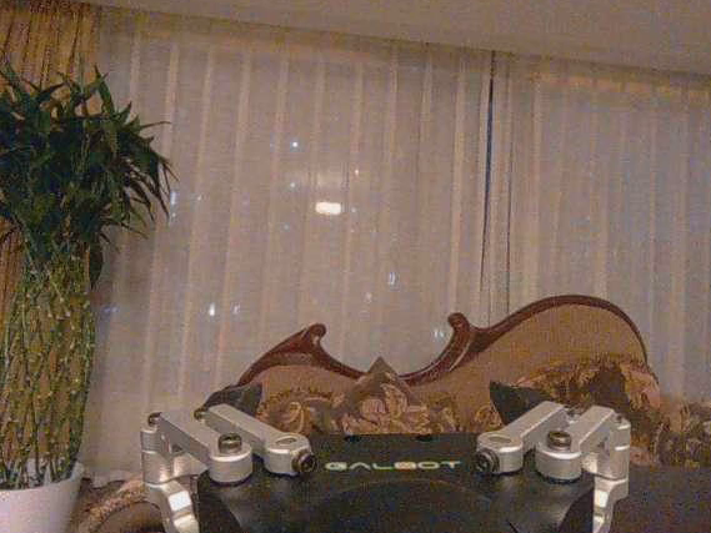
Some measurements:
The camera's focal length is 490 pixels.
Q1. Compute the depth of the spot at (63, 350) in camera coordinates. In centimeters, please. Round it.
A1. Its depth is about 179 centimeters.

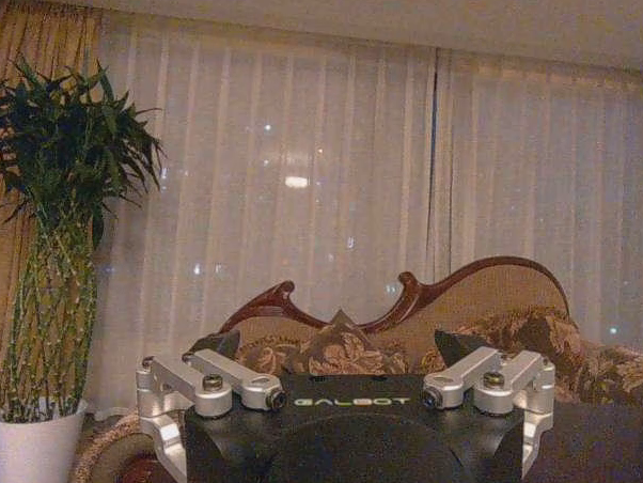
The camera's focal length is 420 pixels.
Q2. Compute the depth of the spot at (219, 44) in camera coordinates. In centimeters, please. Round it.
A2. Its depth is about 256 centimeters.

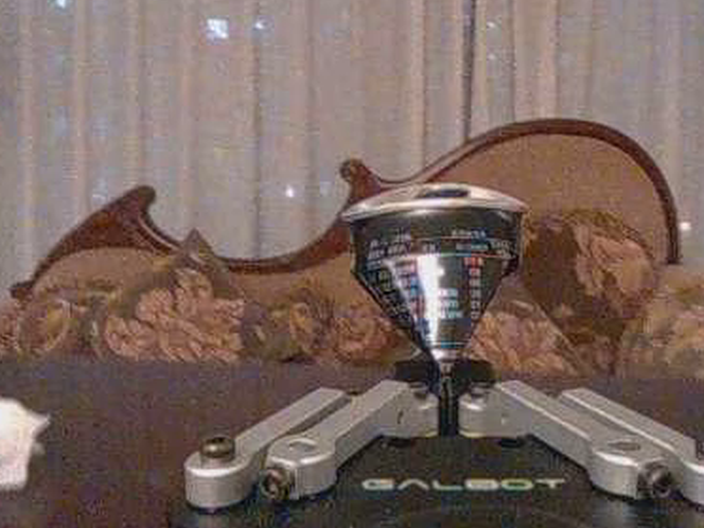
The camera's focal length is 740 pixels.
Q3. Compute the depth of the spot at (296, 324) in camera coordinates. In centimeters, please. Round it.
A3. Its depth is about 173 centimeters.

